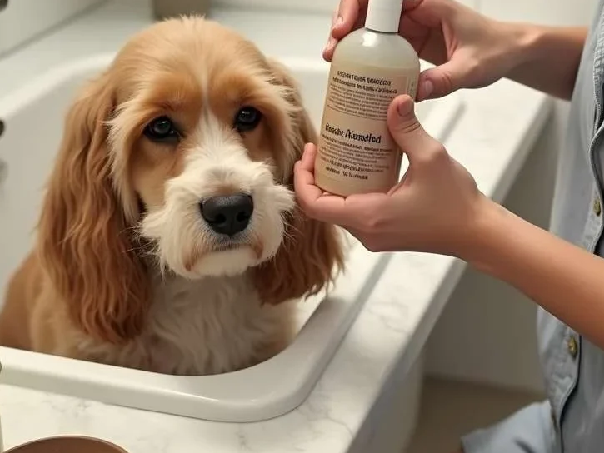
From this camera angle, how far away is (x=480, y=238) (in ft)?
2.95

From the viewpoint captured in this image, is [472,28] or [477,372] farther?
[477,372]

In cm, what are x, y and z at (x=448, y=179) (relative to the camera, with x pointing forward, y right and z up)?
(88, 13, 4)

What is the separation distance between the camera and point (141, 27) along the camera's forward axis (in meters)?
2.18

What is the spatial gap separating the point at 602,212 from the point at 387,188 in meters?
0.27

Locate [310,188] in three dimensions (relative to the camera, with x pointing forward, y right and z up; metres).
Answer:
(0.94, 0.01, 0.04)

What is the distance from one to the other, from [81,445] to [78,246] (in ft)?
1.23

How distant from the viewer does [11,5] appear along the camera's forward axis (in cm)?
196

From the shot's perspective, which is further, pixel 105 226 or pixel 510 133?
pixel 510 133

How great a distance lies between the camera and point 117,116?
3.70 feet

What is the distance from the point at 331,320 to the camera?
1.13m

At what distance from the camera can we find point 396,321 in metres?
1.16

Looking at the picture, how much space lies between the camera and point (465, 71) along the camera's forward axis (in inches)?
45.8

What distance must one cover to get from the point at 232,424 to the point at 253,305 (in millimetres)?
313

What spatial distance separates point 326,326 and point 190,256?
0.60 feet

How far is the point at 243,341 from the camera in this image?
1248 millimetres

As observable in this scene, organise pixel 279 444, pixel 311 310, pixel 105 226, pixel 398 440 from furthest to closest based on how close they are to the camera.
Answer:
1. pixel 398 440
2. pixel 311 310
3. pixel 105 226
4. pixel 279 444

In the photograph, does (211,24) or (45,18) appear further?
(45,18)

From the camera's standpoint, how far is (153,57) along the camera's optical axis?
1.10 meters

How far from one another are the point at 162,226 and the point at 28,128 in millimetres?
819

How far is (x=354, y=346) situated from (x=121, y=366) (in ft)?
0.94

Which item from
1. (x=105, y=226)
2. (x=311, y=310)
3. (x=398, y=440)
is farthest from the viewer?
(x=398, y=440)

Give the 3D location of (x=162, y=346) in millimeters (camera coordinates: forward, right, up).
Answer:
(1232, -177, -153)
